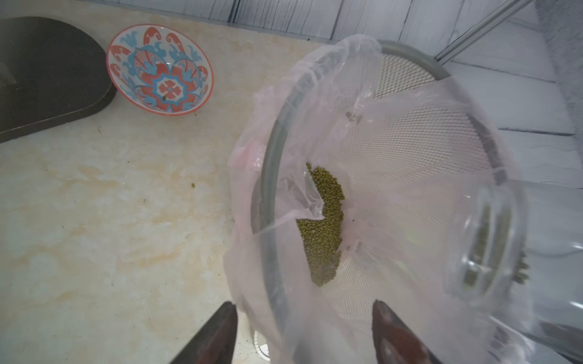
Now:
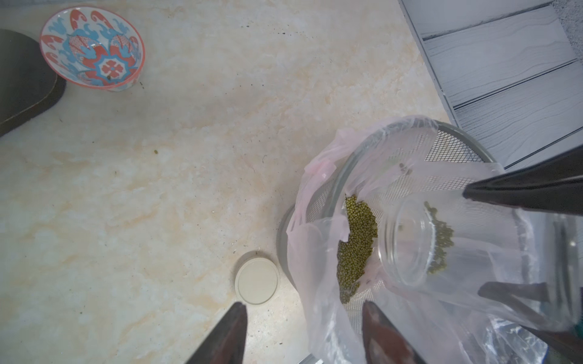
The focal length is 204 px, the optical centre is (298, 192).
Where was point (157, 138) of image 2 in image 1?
[197, 170]
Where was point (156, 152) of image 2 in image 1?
[193, 185]
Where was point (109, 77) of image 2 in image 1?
[164, 98]
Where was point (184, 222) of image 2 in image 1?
[205, 269]
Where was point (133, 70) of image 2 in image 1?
[192, 96]
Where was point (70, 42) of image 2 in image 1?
[136, 55]
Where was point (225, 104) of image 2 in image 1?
hidden
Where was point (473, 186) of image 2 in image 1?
moved
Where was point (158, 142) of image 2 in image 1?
[198, 175]
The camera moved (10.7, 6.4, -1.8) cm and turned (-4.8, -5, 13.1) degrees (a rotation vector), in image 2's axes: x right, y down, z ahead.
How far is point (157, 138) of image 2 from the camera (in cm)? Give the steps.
Same point in image 1: (197, 170)
Lens distortion: small
With the camera's turn undone = (197, 170) rotated by (4.8, 5, -13.1) degrees = (213, 175)
Parallax in x = 213 - 157 = 56 px
Pixels from centre = 213 - 298 = -85 px
Depth = (focal length · move right - pixels from centre · move ahead) / parallax = (204 · 10.7 - (-85) · (-1.8)) / 56 = (2182.8 - 153) / 56 = 2029.8 / 56 = 36.2 cm
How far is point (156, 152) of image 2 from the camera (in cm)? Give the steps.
Same point in image 1: (193, 185)
Lens distortion: small
With the camera's turn undone = (193, 185) rotated by (4.8, 5, -13.1) degrees = (214, 190)
Parallax in x = 214 - 156 = 58 px
Pixels from centre = 214 - 298 = -84 px
Depth = (focal length · move right - pixels from centre · move ahead) / parallax = (204 · 10.7 - (-84) · (-1.8)) / 58 = (2182.8 - 151.2) / 58 = 2031.6 / 58 = 35.0 cm
